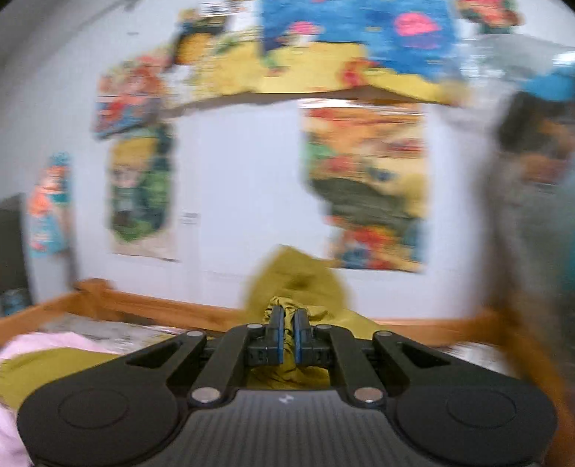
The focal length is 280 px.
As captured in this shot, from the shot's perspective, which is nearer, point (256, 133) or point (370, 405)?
point (370, 405)

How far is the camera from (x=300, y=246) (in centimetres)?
59.7

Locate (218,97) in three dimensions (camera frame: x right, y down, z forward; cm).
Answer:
(-16.5, -32.7, 59.1)

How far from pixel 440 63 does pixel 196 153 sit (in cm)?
60.7

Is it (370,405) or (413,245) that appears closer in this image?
(370,405)

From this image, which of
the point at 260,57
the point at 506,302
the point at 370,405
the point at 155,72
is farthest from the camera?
the point at 155,72

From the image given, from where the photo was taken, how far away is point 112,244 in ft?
2.337

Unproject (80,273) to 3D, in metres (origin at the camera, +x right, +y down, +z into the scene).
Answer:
(-0.735, 0.130, 0.769)

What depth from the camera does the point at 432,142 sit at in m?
0.502

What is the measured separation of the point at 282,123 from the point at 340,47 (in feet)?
0.738

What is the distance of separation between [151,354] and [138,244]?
2.374 ft

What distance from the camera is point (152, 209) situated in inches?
26.20

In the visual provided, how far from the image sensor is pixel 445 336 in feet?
1.535

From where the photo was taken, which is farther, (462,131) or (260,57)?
(260,57)

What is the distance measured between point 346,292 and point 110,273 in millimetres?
701

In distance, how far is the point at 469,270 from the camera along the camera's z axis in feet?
1.690

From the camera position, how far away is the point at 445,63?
43.8cm

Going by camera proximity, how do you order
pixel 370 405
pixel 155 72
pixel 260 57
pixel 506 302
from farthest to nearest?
1. pixel 155 72
2. pixel 260 57
3. pixel 506 302
4. pixel 370 405

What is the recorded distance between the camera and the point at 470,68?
1.231 feet

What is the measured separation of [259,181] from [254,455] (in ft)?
1.920

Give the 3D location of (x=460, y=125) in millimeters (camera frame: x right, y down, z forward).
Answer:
(371, -239, 477)

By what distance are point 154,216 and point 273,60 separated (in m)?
0.486

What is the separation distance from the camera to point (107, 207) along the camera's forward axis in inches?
27.65
